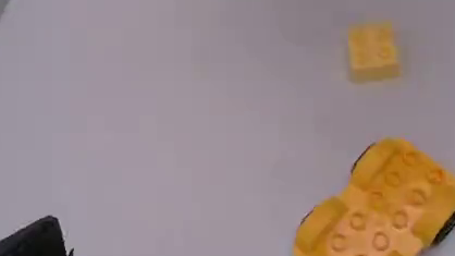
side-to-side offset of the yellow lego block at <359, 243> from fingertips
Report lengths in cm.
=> Should be 4.6 cm right.
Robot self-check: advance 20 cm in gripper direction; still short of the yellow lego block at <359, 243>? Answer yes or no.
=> no
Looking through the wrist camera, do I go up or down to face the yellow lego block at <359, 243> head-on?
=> Down in the wrist-cam view.
